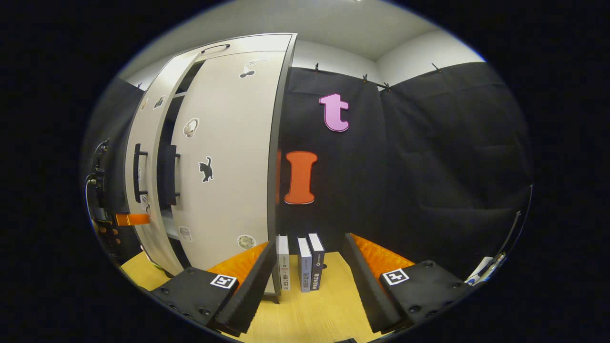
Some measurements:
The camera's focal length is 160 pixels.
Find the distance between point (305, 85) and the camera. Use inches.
About 29.9 in.
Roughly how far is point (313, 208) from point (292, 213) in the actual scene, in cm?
About 10.9 cm apart.
